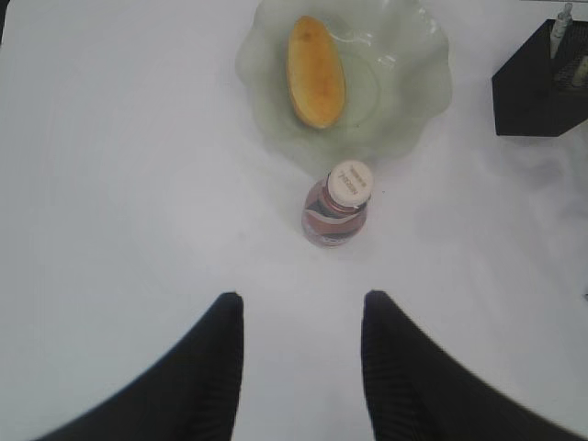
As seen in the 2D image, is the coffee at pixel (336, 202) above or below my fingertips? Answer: above
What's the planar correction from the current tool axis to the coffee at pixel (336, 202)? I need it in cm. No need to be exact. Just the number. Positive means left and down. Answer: (-3, 4)
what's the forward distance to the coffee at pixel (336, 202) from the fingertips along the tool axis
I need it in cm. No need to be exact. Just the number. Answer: 21
